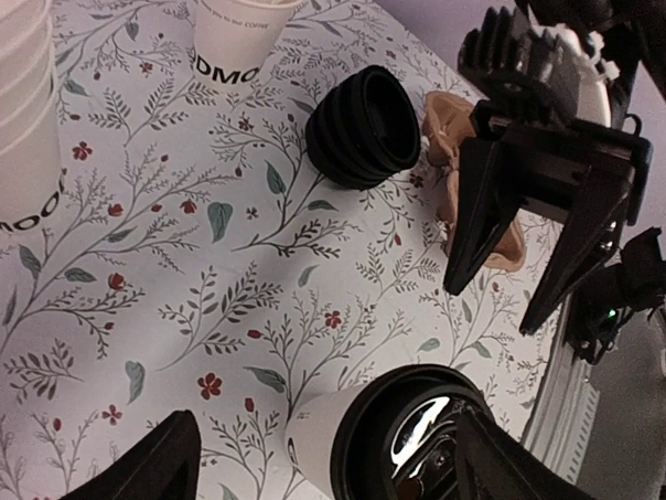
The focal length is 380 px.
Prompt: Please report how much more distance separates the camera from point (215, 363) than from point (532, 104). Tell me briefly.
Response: Something like 105 millimetres.

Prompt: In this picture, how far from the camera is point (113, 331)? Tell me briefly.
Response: About 211 millimetres.

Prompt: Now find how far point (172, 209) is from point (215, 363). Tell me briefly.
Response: Approximately 115 millimetres.

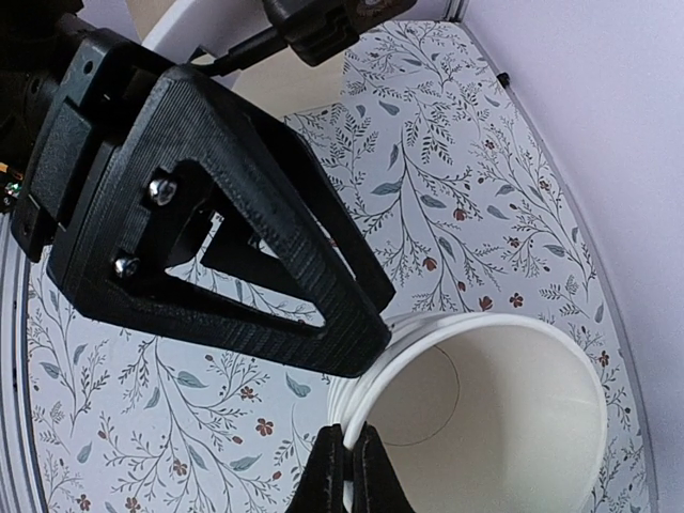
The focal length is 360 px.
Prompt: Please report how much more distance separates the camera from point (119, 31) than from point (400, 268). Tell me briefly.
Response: Something like 94 millimetres.

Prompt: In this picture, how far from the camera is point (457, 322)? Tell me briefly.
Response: About 87 millimetres.

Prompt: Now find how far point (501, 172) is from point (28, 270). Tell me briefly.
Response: Approximately 616 millimetres.

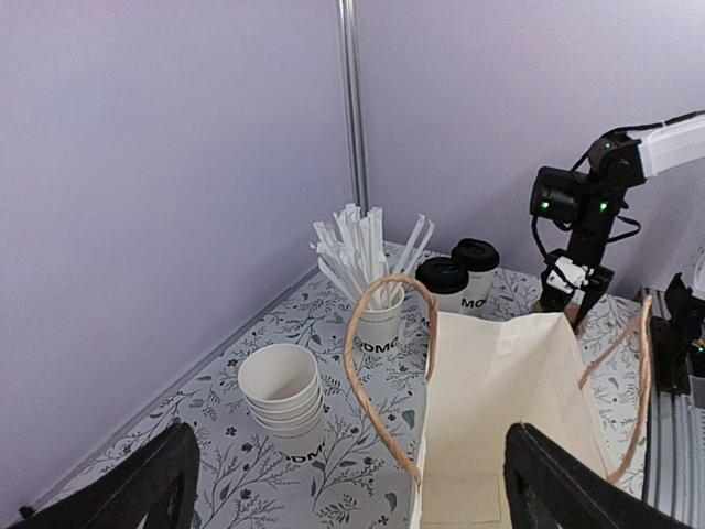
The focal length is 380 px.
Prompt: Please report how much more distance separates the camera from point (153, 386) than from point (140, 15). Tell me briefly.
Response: Something like 156 millimetres.

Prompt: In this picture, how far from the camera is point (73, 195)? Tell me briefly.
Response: About 389 millimetres.

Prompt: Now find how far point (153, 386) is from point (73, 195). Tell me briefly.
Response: Approximately 337 millimetres.

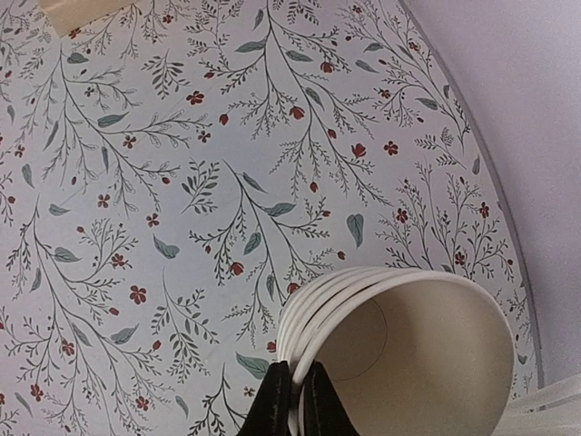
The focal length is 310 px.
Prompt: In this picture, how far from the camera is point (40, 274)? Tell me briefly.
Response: About 228 millimetres.

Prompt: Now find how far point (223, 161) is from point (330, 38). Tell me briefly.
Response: Approximately 205 millimetres.

